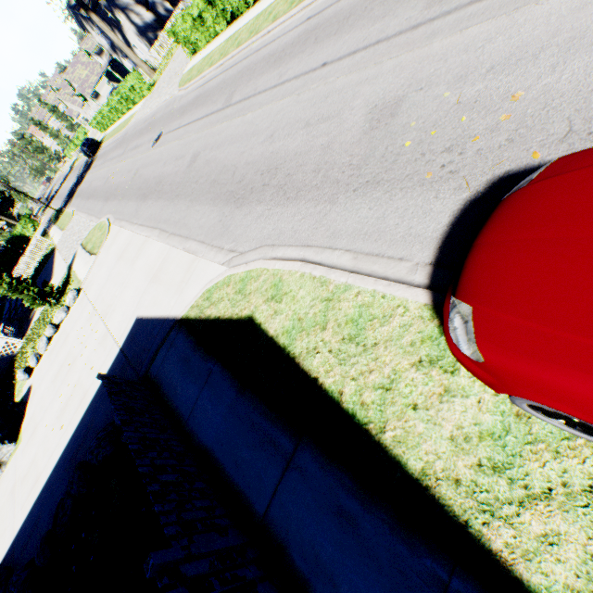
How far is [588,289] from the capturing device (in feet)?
5.38

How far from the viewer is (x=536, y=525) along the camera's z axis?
210cm

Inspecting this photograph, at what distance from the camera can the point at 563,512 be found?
6.72 feet

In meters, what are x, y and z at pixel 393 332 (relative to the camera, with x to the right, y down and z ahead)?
(1.09, 0.40, 3.34)

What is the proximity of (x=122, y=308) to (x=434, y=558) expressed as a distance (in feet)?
31.7

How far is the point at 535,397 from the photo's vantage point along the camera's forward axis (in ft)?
5.88

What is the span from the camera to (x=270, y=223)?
19.6ft

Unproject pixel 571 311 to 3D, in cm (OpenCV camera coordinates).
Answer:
(153, 9, 165)

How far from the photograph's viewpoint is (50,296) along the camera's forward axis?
49.4ft

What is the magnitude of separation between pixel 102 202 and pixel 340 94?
63.6ft

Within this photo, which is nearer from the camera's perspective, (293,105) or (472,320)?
(472,320)

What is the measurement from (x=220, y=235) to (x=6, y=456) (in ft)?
37.5

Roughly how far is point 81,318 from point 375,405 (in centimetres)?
1288

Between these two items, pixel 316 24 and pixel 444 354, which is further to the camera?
pixel 316 24

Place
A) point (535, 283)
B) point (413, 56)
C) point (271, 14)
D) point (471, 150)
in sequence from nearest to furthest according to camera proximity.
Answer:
point (535, 283) < point (471, 150) < point (413, 56) < point (271, 14)

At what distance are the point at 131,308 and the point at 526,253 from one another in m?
9.42

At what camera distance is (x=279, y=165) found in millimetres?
6684

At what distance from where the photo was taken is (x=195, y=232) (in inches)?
320

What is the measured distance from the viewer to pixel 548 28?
377 centimetres

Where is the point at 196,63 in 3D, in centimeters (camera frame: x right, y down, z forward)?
(-600, -1405, 1788)

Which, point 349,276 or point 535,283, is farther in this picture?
point 349,276

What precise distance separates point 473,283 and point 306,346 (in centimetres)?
232

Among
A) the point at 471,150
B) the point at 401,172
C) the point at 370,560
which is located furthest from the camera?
the point at 401,172
